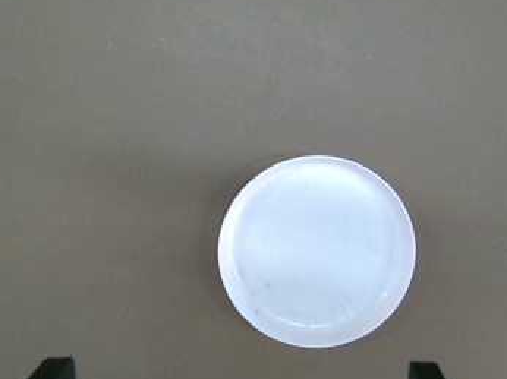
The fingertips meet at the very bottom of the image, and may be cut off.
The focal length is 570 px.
(1) Gripper needs to go left or right to reach the pale pink plate @ 318,249?
Solution: The answer is right.
(2) how far ahead of the gripper tips is the pale pink plate @ 318,249 along its axis
Solution: 37.3 centimetres ahead.
